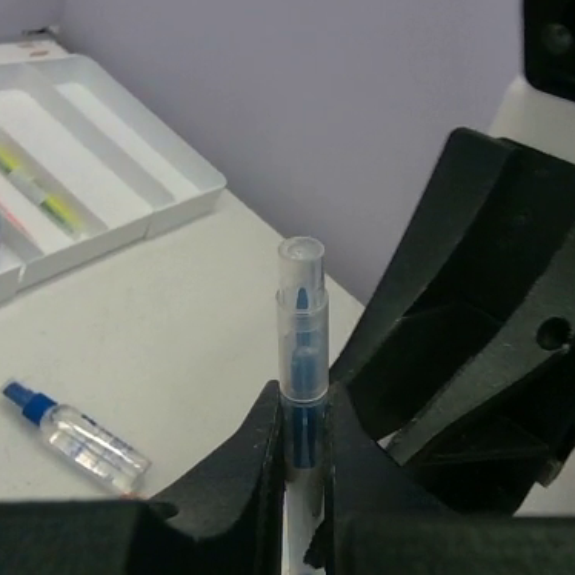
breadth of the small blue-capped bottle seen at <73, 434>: 3 cm
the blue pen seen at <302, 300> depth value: 10 cm
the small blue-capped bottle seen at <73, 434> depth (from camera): 47 cm
